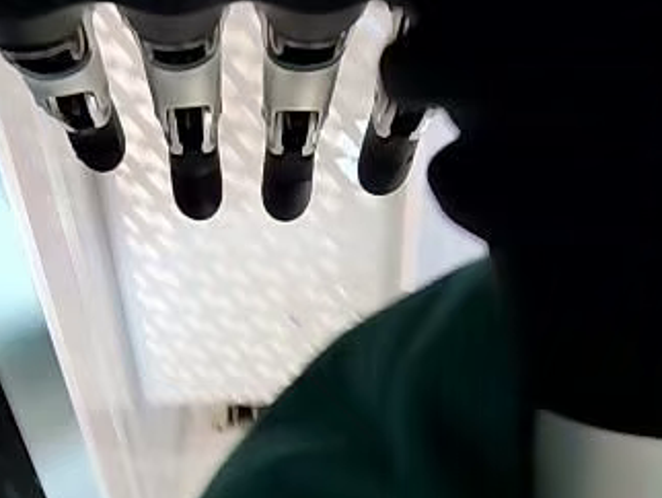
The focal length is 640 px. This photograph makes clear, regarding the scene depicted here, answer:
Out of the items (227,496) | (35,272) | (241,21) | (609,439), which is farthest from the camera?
(241,21)

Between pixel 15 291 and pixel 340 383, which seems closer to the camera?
pixel 340 383

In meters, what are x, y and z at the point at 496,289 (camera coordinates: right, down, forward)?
(0.024, 0.006, 0.098)

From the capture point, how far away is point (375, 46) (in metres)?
0.310

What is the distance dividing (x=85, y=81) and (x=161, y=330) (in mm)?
238

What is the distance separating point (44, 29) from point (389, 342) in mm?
75

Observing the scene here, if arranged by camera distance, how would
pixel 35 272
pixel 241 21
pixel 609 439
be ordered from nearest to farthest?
pixel 609 439, pixel 35 272, pixel 241 21

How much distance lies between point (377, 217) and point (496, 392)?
238mm

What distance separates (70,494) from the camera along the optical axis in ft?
0.898

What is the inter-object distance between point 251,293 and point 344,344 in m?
0.242

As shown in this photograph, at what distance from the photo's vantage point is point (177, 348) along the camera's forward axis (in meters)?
0.355

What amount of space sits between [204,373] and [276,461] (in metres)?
0.261

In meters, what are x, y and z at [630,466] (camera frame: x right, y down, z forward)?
(0.039, 0.028, 0.085)

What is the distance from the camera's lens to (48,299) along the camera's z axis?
0.782 ft

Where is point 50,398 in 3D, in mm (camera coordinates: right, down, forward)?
(-118, 61, 253)

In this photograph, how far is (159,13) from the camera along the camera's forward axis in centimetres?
9.3

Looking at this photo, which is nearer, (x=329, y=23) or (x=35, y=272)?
(x=329, y=23)

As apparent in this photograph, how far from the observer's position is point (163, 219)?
1.077 ft

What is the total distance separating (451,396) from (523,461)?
0.050ft

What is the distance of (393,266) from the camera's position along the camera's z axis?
13.66 inches

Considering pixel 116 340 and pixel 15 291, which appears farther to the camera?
pixel 116 340

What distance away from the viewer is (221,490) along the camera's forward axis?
110 mm

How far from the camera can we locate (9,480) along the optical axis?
0.870 feet
